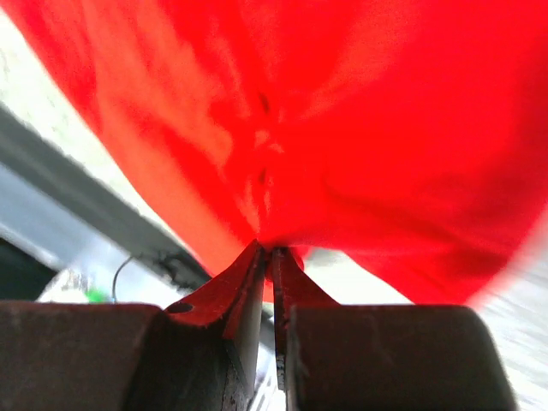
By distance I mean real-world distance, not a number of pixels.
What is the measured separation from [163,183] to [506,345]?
0.785 feet

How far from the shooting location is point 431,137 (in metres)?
0.124

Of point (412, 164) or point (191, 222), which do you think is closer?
point (412, 164)

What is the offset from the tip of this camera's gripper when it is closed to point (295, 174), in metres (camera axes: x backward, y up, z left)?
(-0.006, 0.032, -0.012)

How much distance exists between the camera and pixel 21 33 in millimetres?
169

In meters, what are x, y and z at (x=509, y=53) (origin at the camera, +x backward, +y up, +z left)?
(-0.096, 0.043, -0.066)

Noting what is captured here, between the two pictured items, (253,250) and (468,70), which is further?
(253,250)

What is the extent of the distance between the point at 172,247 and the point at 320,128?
0.228 metres

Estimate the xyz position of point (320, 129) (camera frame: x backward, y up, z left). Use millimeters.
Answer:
(-140, 31, -17)

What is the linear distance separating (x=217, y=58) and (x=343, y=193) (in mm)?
78

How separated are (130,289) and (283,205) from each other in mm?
461

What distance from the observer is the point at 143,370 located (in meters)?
0.033

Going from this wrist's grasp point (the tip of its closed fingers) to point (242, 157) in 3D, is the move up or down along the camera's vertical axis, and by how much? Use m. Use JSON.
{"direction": "up", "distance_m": 0.041}

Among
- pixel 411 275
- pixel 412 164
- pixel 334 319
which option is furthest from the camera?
pixel 411 275

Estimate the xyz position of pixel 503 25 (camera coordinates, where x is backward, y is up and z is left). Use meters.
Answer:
(-0.091, 0.049, -0.061)

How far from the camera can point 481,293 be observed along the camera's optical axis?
0.173 m

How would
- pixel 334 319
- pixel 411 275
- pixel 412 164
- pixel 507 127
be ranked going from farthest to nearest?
pixel 411 275, pixel 412 164, pixel 507 127, pixel 334 319

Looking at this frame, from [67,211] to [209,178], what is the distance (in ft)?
0.892

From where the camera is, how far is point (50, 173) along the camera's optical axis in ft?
1.003

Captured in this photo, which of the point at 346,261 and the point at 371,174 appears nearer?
the point at 371,174

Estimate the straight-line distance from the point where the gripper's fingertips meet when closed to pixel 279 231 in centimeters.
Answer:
0.8

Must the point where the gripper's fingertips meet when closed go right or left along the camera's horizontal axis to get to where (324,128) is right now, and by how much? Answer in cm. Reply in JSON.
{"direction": "right", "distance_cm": 2.4}

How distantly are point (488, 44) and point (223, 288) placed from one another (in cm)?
10.2

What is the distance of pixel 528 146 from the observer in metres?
0.112

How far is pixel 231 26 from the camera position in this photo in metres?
0.124

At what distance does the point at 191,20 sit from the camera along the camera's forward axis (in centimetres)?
12.8

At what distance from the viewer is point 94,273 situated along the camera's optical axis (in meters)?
0.571
